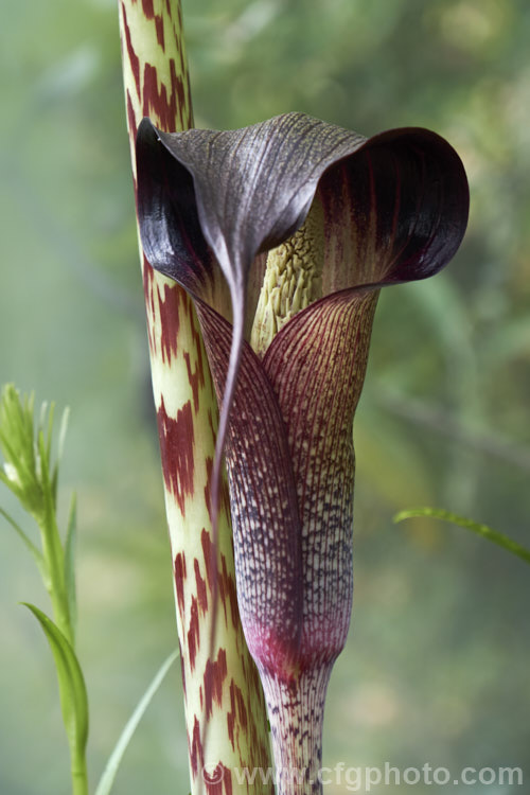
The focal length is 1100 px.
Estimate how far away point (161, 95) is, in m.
0.220
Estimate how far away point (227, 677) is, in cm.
22.0
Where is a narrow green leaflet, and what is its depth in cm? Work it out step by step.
Position in the image: (67, 684)
Endpoints: (33, 604), (83, 758)
Size in pixels = √((83 - 33)² + (758 - 604)²) = 162 px
Real size ≈ 3.7 cm
Distance = focal length · real size / size in pixels = 1100 · 3.7 / 162 = 25.1 cm
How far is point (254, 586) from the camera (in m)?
0.206
